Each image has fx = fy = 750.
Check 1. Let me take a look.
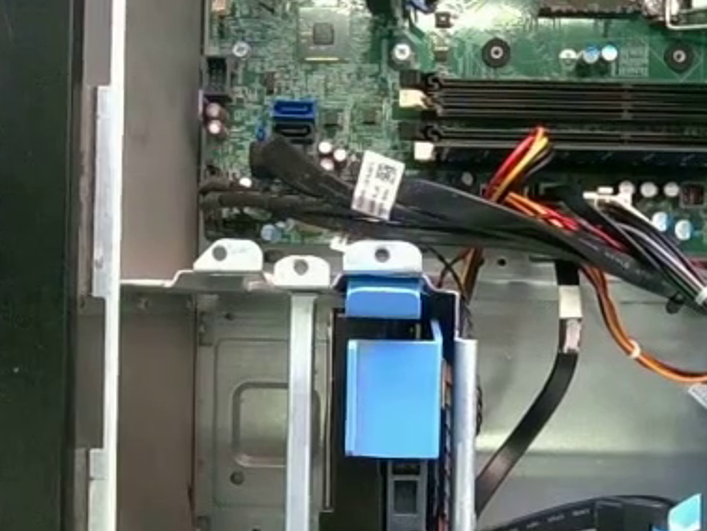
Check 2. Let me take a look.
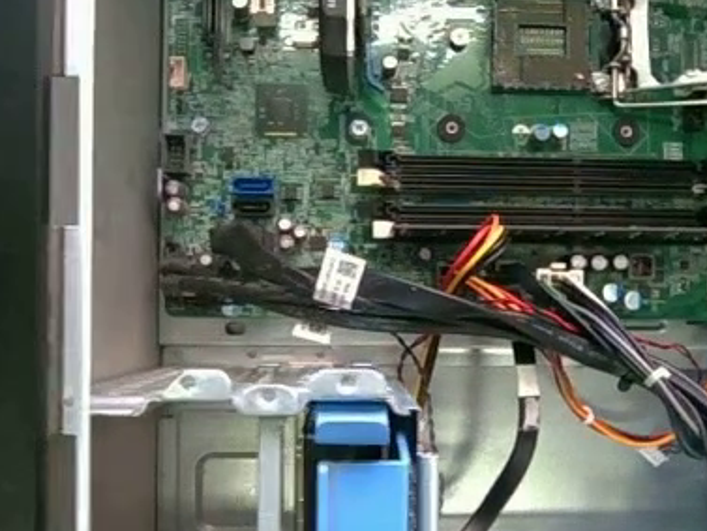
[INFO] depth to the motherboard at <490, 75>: 12.5 inches
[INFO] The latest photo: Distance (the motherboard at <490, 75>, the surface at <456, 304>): 4.9 inches
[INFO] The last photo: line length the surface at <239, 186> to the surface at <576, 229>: 5.3 inches
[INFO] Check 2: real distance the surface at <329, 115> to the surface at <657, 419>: 7.7 inches
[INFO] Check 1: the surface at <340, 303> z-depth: 6.8 inches
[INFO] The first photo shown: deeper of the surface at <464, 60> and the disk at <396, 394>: the surface at <464, 60>
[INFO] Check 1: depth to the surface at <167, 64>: 10.5 inches
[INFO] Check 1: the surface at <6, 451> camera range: 5.9 inches
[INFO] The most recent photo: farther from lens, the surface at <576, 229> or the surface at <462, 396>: the surface at <462, 396>
